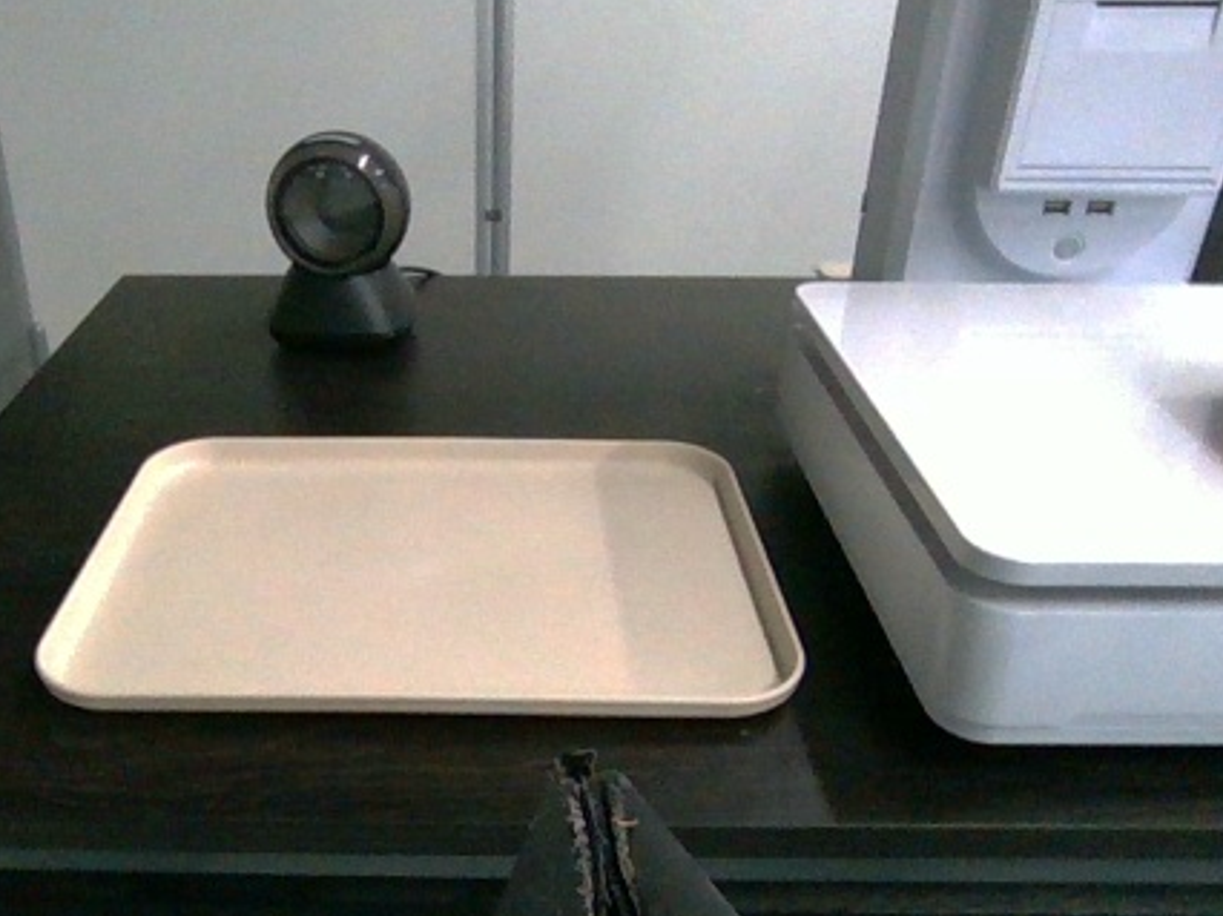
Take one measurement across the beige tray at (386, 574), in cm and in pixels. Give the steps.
Real size ≈ 30.1 cm
Edges: (85, 570), (774, 580)
Apparent size = √((774 - 85)² + (580 - 570)²) = 689 px
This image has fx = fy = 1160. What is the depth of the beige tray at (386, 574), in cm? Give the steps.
Depth = focal length · real size / apparent size = 1160 · 30.1 / 689 = 50.7 cm
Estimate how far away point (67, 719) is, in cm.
44.0
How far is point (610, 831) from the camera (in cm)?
8.8
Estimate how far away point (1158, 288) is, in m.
0.609
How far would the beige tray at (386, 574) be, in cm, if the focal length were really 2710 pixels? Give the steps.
Depth = focal length · real size / apparent size = 2710 · 30.1 / 689 = 118.4 cm
